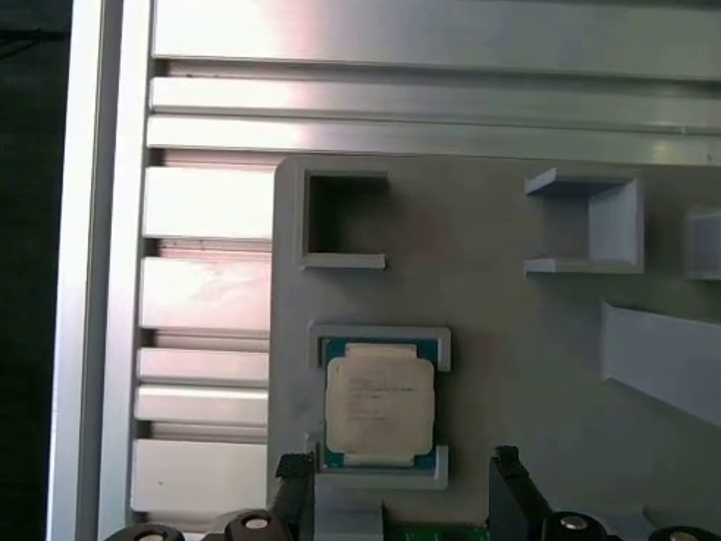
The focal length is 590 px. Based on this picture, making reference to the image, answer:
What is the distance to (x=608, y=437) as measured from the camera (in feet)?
0.82

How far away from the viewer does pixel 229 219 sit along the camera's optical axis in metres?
0.26

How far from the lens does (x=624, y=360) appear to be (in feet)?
0.76

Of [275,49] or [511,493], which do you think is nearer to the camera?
[511,493]

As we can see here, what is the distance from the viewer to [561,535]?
0.10 m

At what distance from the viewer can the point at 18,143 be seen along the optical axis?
1116mm

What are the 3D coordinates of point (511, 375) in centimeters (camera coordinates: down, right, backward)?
(4.4, 6.4, -24.9)

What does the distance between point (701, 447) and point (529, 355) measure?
0.276ft

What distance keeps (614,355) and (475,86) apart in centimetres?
12.9

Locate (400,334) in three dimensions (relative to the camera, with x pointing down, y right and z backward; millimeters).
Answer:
(26, 16, -237)

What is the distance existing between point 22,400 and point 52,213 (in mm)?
358

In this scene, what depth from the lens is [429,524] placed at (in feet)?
0.82

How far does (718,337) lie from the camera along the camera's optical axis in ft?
0.55

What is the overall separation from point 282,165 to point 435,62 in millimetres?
81

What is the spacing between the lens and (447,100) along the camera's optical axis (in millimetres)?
254

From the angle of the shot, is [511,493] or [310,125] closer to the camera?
[511,493]

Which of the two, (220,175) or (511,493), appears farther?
(220,175)

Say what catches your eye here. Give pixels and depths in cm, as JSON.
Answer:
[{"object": "cpu", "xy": [379, 403], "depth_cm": 23.5}]
